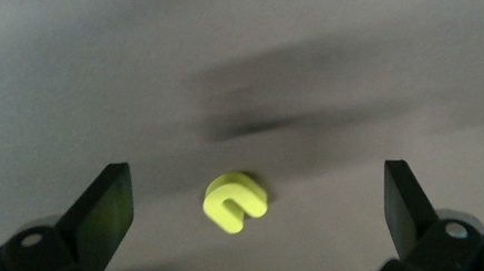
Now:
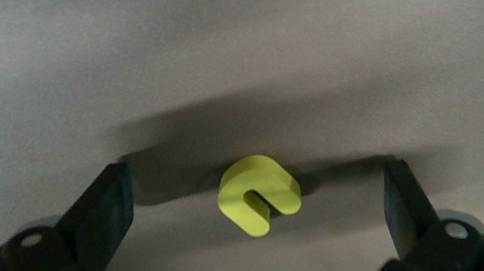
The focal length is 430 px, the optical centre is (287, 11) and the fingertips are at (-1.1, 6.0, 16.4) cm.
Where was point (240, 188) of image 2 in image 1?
[221, 196]
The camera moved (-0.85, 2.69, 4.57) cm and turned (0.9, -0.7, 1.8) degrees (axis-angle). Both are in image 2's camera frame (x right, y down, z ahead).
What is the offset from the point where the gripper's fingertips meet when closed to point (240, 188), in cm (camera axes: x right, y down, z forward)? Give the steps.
Match in image 1: (221, 196)
Lens distortion: small
With the camera's turn undone = (221, 196) rotated by (-0.9, 0.7, -1.8) degrees = (232, 206)
Parallax in y = 206 - 188 = 18 px
Pixels from centre = 206 - 11 = 195 px
Depth = (focal length × move down - pixels from centre × move ahead) / parallax = (430 × 2.69 - 195 × 4.57) / 18 = (1156.7 - 891.15) / 18 = 265.55 / 18 = 14.8 cm
Right of the camera = (x - centre x) × depth / focal length = (240 - 287) × 14.8 / 430 = -1.6 cm
Down from the camera = (y - centre y) × depth / focal length = (188 - 11) × 14.8 / 430 = 6.1 cm
Offset = (right, down, depth) - fingertips = (-1.6, 6.1, 14.8) - (-1.1, 6.0, 16.4) = (-0.5, 0.1, -1.6) cm
Between the fingers? yes
